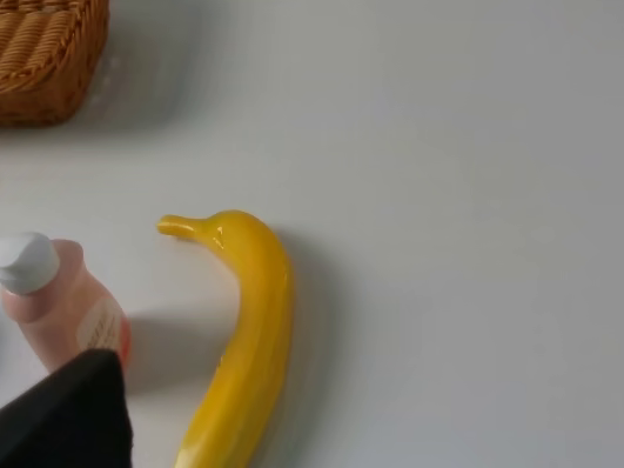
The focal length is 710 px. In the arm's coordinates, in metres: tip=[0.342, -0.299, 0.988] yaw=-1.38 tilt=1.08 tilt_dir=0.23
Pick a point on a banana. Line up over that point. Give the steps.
Banana: pixel (228, 423)
Going straight down, the gripper lands: below the image
Gap right in the image ≈ -0.083 m
Gap up in the image ≈ 0.081 m
Image right, in the arm's axes = (cos(yaw), sin(yaw)) = (cos(-1.38), sin(-1.38)) = (0.190, -0.982)
Image up, in the arm's axes = (-sin(yaw), cos(yaw)) = (0.982, 0.190)
Move = gap right × image right + gap up × image up = -0.083 × (0.190, -0.982) + 0.081 × (0.982, 0.190) = (0.064, 0.097) m
New position = tip + move = (0.342, -0.299) + (0.064, 0.097) = (0.406, -0.202) m
Distance to move = √(0.064² + 0.097²) = 0.116 m
Lined up before the move (within 0.02 m)? 0.116 ≥ 0.02, so no
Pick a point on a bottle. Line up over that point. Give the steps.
Bottle: pixel (66, 314)
Going straight down, the gripper lands: below the image
Gap right in the image ≈ -0.159 m
Gap up in the image ≈ 0.123 m
Image right, in the arm's axes = (cos(yaw), sin(yaw)) = (cos(-1.38), sin(-1.38)) = (0.190, -0.982)
Image up, in the arm's axes = (-sin(yaw), cos(yaw)) = (0.982, 0.190)
Move = gap right × image right + gap up × image up = -0.159 × (0.190, -0.982) + 0.123 × (0.982, 0.190) = (0.091, 0.180) m
New position = tip + move = (0.342, -0.299) + (0.091, 0.180) = (0.433, -0.119) m
Distance to move = √(0.091² + 0.180²) = 0.202 m
Lined up before the move (within 0.02 m)? 0.202 ≥ 0.02, so no
